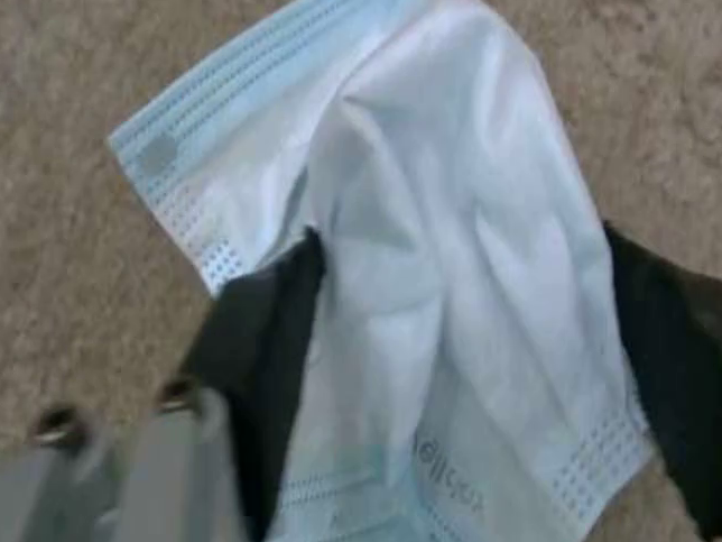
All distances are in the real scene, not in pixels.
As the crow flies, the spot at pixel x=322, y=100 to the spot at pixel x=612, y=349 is 0.080 metres.
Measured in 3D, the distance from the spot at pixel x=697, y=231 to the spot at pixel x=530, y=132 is 0.047 metres.
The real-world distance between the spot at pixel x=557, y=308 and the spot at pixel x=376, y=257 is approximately 0.040 metres.
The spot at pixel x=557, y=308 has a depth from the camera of 0.113 metres.
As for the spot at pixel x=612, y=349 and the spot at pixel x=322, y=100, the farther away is the spot at pixel x=322, y=100.
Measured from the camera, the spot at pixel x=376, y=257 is 0.119 metres away.
